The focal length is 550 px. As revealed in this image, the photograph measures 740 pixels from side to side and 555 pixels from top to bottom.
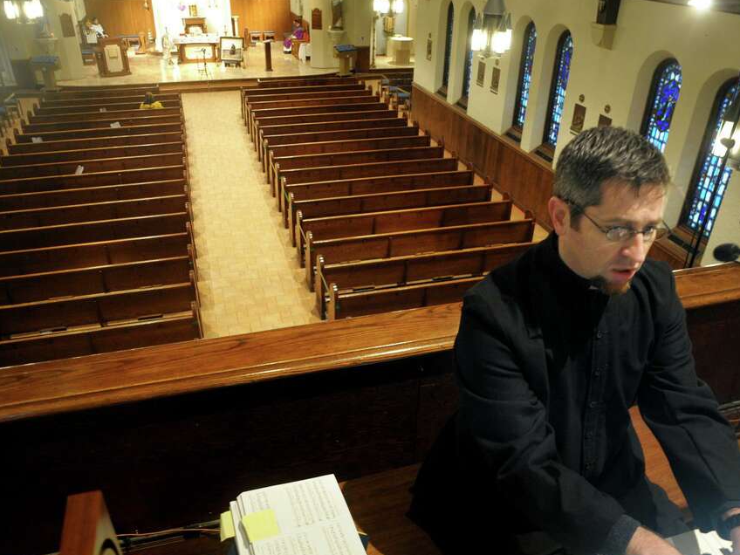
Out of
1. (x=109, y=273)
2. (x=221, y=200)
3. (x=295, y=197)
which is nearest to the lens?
(x=109, y=273)

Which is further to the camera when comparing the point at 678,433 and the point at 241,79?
the point at 241,79

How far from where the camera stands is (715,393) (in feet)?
8.45

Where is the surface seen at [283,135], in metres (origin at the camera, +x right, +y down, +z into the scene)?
(-1.56, -2.54, 9.96)

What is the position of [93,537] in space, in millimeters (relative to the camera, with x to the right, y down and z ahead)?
(-514, 484, 1015)

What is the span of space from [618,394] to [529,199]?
8322mm

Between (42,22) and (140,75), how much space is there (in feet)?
9.11

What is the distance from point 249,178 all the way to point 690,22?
7.03 meters

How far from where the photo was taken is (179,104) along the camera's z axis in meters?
12.4

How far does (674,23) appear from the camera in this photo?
6.23 m

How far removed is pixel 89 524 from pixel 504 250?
5.39 m

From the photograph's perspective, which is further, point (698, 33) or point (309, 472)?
point (698, 33)

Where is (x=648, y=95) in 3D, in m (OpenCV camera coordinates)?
(3.53, -2.30, 7.05)

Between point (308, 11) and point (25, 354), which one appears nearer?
point (25, 354)

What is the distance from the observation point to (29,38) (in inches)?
591

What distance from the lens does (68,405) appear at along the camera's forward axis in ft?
5.27

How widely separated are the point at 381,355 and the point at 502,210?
562 centimetres

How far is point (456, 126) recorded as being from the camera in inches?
474

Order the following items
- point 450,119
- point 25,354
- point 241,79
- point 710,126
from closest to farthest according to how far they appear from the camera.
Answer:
point 25,354
point 710,126
point 450,119
point 241,79

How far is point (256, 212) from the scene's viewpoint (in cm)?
867

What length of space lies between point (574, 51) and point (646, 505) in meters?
7.75

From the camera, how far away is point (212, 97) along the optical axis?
15979mm

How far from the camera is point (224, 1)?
790 inches
